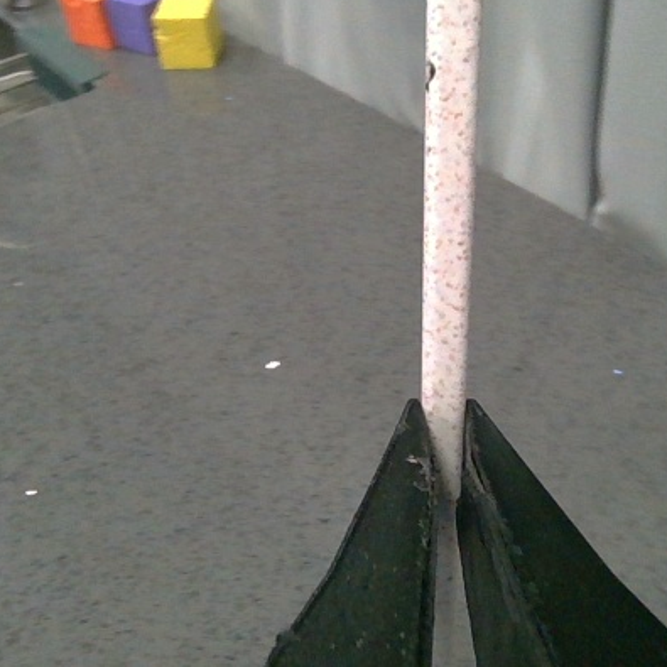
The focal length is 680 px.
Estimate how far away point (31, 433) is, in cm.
41.5
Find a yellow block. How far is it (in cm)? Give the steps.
Location: (186, 26)
Endpoints: (154, 32), (222, 32)
Size in the image = 222 - 154 = 68 px
True size ≈ 7.4 cm
Depth = focal length * true size / size in the image = 680 * 7.4 / 68 = 74.0 cm
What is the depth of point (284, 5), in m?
0.72
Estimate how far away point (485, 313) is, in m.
0.48
